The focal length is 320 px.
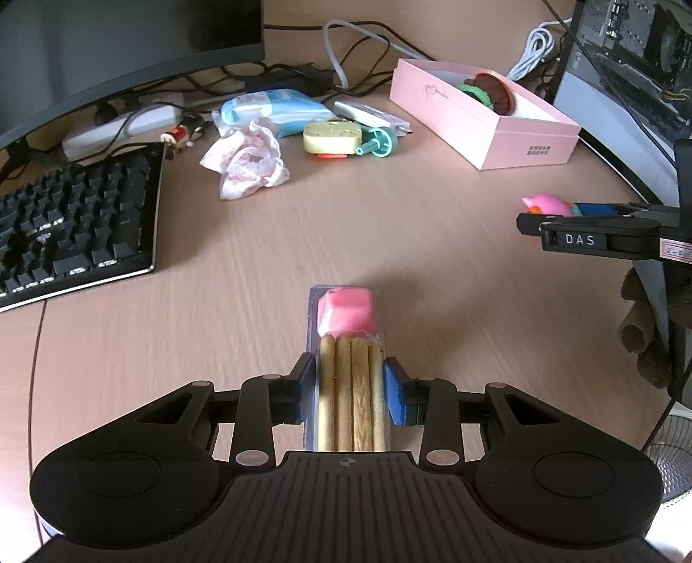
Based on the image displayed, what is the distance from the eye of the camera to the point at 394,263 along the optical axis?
0.729 feet

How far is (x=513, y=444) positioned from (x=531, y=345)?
0.520ft

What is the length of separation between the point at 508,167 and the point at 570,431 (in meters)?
0.347

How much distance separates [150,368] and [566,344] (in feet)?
0.905

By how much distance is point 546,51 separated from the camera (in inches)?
15.43

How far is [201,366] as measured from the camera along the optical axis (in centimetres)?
16.6

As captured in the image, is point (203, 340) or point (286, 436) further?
point (203, 340)

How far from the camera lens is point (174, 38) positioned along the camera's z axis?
0.196 meters

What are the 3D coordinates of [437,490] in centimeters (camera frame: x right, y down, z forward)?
(1.7, 3.7, 5.0)

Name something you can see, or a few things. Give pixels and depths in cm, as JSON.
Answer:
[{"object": "desk", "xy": [260, 242], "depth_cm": 22.3}]

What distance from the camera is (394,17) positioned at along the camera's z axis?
348 millimetres

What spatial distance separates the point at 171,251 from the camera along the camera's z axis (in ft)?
0.693

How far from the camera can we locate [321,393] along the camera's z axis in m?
0.129

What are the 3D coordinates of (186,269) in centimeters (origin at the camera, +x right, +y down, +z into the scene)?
(-10.7, -1.4, 20.3)

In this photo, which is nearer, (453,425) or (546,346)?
(453,425)

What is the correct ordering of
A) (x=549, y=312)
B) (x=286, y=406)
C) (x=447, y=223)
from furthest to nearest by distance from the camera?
(x=447, y=223)
(x=549, y=312)
(x=286, y=406)

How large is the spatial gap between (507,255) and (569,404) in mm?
127

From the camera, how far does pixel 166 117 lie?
32.0cm
